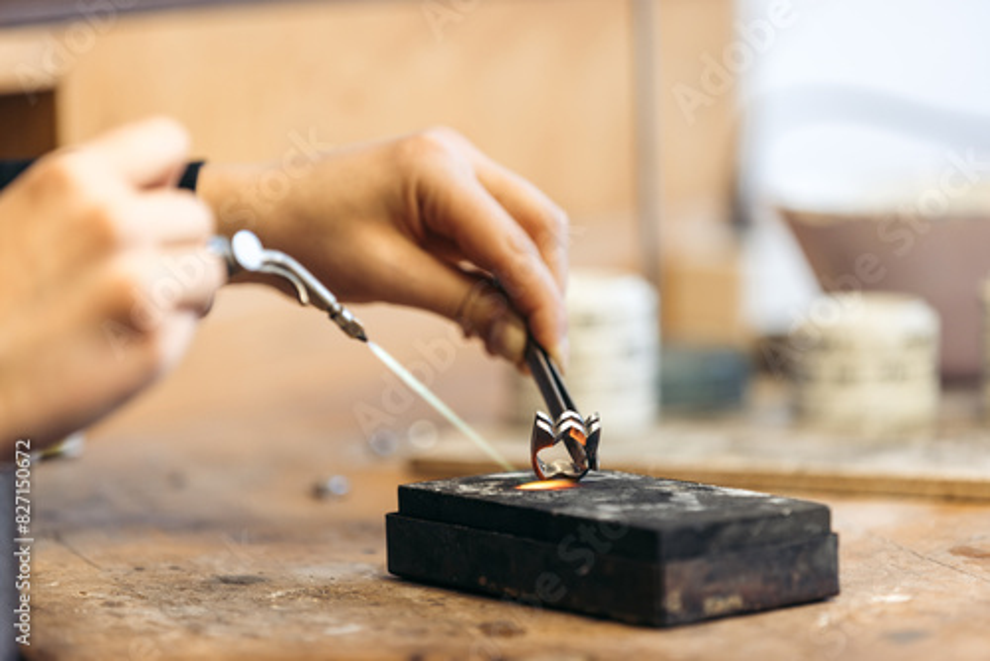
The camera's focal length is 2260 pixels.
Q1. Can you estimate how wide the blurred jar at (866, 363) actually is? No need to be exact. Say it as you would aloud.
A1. seven centimetres

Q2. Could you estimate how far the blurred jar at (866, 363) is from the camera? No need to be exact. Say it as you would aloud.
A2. one hundred eleven centimetres

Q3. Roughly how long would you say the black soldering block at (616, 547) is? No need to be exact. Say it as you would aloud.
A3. fifteen centimetres

